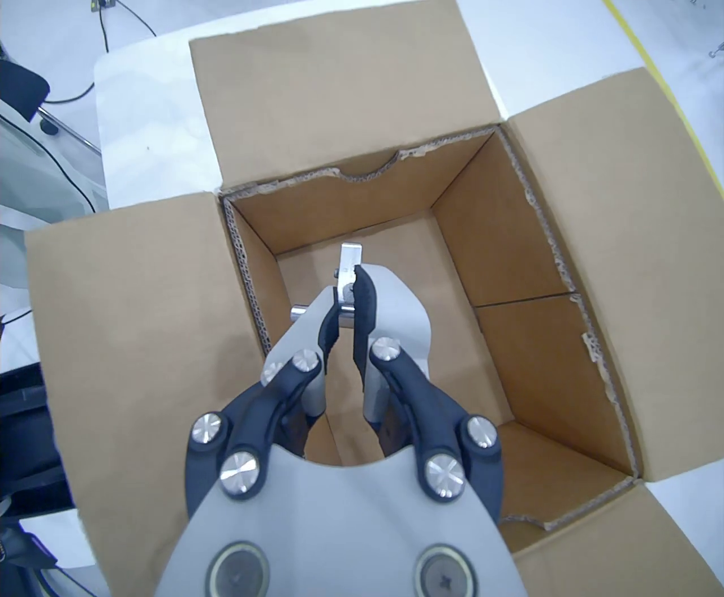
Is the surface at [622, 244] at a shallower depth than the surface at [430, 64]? Yes.
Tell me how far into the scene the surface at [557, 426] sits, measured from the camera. It's 10.1 inches away.
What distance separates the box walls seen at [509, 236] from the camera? Roughly 9.4 inches.
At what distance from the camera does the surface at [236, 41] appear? Maybe 7.9 inches.
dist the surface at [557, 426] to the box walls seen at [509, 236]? Close to 7.7 inches.
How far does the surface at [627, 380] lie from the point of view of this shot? About 7.0 inches.
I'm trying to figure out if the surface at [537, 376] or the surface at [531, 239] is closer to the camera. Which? Going with the surface at [531, 239].
